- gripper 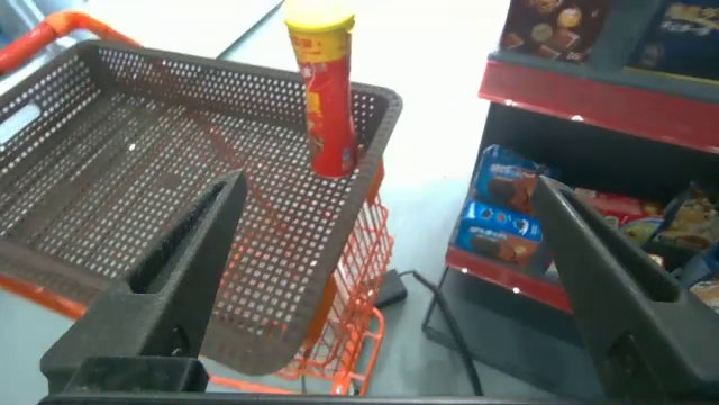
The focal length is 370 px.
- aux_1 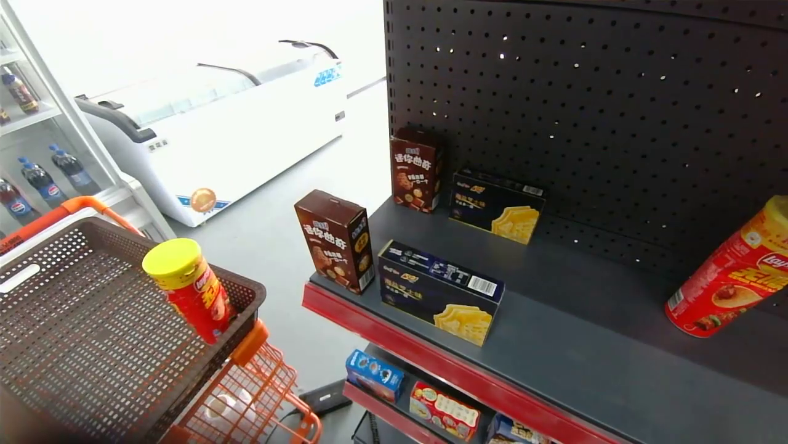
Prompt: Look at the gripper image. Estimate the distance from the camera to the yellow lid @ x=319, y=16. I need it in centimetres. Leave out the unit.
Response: 31.7

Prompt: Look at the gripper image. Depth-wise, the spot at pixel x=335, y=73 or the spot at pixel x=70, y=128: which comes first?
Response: spot at pixel x=335, y=73

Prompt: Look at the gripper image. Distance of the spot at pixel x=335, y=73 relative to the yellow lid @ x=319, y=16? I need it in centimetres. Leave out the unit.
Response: 5.4

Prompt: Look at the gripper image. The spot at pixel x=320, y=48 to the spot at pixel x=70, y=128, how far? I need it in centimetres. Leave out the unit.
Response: 45.3

